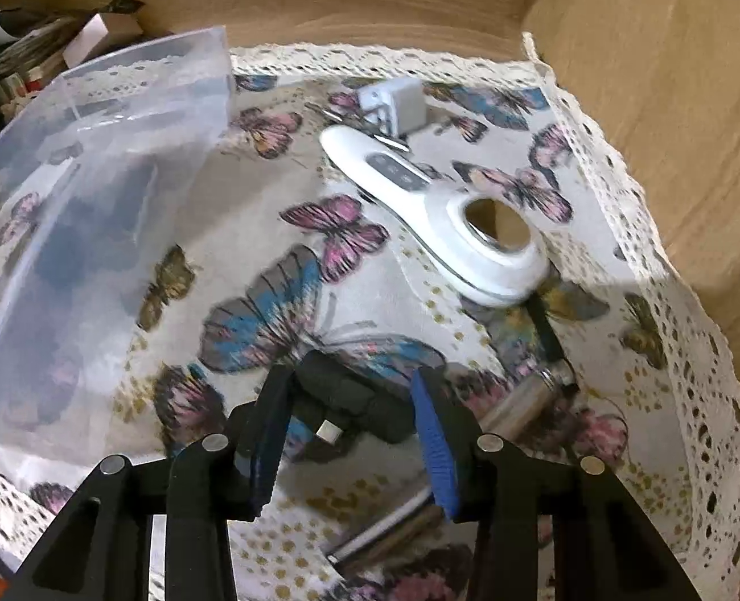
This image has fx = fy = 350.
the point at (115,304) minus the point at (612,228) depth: -3.1 centimeters.
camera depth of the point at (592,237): 17.6 centimeters.
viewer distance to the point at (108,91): 23.4 centimeters.
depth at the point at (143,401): 11.6 centimeters.
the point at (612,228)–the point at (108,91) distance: 44.7 centimeters.
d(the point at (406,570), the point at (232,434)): 7.1 centimeters.
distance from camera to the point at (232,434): 7.9 centimeters.
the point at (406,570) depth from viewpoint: 8.8 centimeters.
